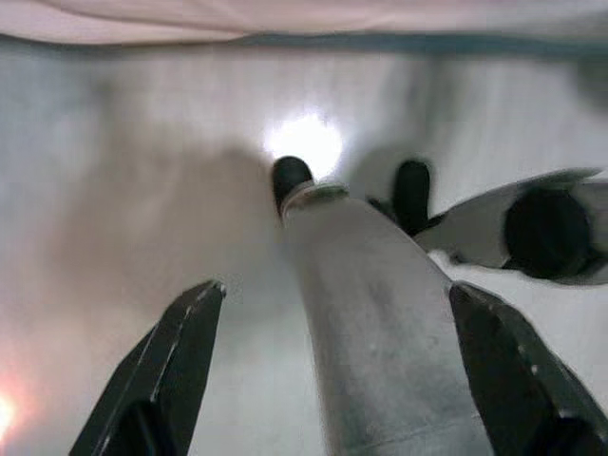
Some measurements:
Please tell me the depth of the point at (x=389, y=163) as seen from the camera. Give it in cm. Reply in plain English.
I'd estimate 60.6 cm.
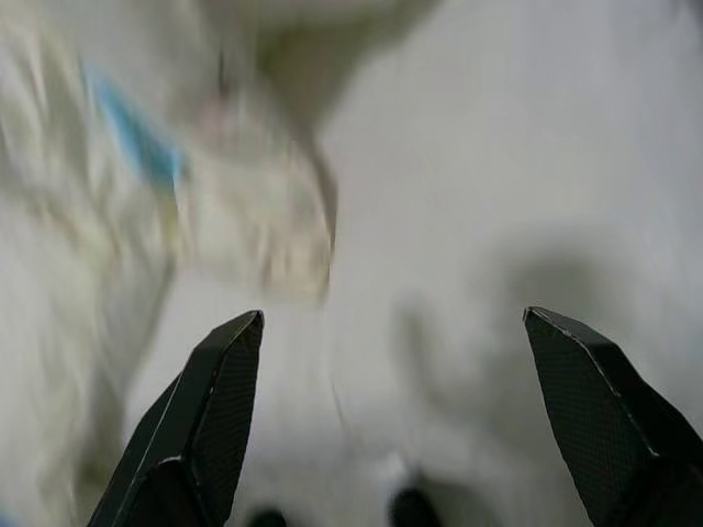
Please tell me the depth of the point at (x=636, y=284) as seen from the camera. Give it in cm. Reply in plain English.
I'd estimate 24.6 cm.
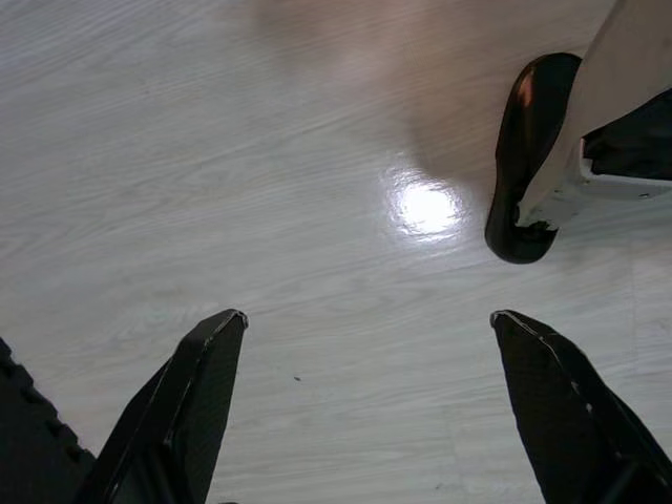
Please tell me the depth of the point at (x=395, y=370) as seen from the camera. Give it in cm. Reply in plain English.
I'd estimate 53.8 cm.
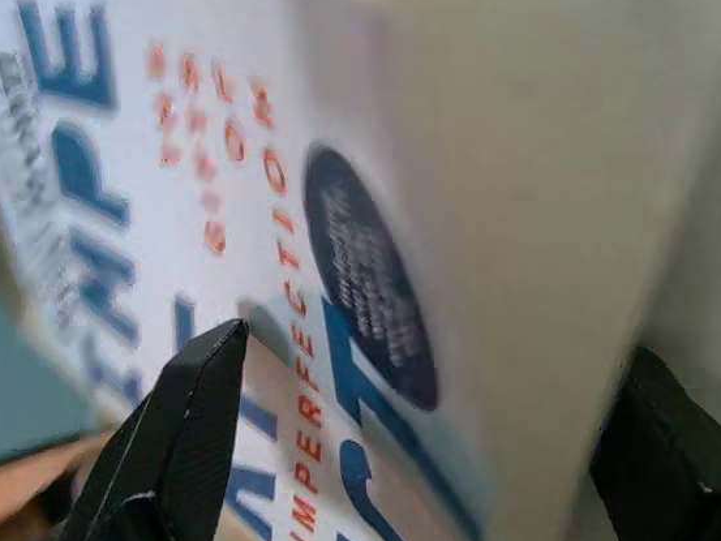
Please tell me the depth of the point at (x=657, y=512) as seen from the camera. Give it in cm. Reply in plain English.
I'd estimate 7.6 cm.
